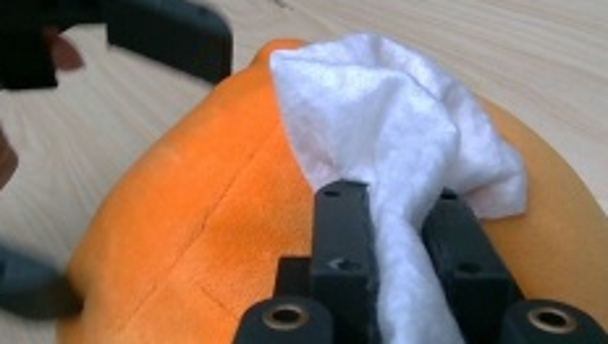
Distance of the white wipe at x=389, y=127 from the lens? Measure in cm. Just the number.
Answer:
10.6
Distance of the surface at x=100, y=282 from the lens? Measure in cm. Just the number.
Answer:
11.3
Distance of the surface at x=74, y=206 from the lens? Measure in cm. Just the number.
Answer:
32.2
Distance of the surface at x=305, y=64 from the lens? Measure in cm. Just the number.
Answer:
12.0
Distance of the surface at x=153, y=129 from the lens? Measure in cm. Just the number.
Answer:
34.8
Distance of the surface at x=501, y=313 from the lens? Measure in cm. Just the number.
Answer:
7.5
